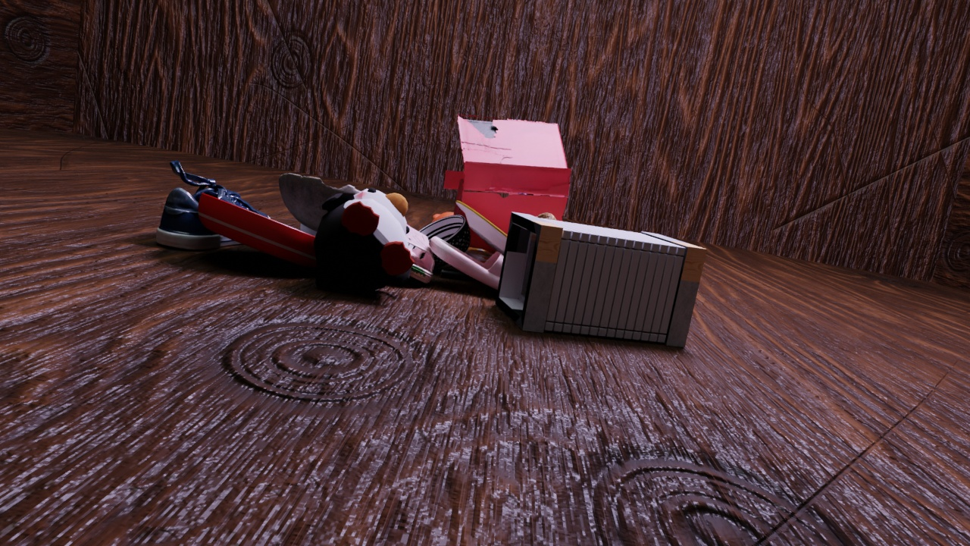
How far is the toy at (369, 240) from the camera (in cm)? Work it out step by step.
Opposite edges: (365, 189), (365, 293)
True size across the view: about 15.2 cm
Size in pixels = 293 - 189 = 104 px
Focal length: about 700 px
Distance from the camera = focal length * true size / size in pixels = 700 * 15.2 / 104 = 102.3 cm
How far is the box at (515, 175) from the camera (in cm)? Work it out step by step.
Opposite edges: (499, 118), (499, 250)
True size across the view: about 25.4 cm
Size in pixels = 250 - 118 = 132 px
Distance from the camera = focal length * true size / size in pixels = 700 * 25.4 / 132 = 134.7 cm
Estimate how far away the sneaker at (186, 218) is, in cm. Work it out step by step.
Opposite edges: (160, 217), (268, 216)
True size across the view: about 18.3 cm
Size in pixels = sqrt((268 - 160)^2 + (217 - 216)^2) = 108 px
Distance from the camera = focal length * true size / size in pixels = 700 * 18.3 / 108 = 118.6 cm
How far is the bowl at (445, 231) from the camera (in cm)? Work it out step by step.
Opposite edges: (432, 222), (446, 267)
True size across the view: about 8.7 cm
Size in pixels = sqrt((446 - 432)^2 + (267 - 222)^2) = 47 px
Distance from the camera = focal length * true size / size in pixels = 700 * 8.7 / 47 = 129.6 cm
